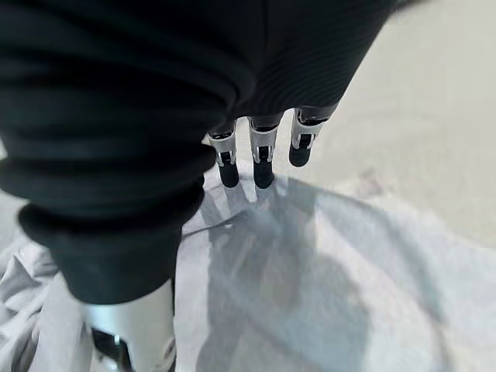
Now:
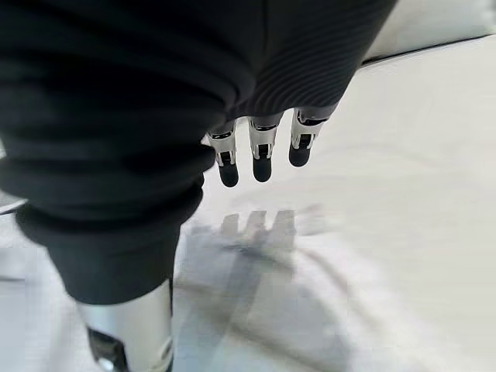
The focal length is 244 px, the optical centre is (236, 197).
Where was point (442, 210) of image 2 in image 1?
out of view
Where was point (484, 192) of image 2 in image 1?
out of view
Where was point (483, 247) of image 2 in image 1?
out of view
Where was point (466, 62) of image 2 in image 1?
out of view
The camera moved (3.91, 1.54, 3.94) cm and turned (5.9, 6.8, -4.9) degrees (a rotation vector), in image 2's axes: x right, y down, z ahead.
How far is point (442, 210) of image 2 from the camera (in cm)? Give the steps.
Match in image 1: out of view, so can't triangulate
Depth ≈ 20.3 cm
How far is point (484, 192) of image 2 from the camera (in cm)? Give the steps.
Match in image 1: out of view, so can't triangulate
Depth ≈ 21.3 cm
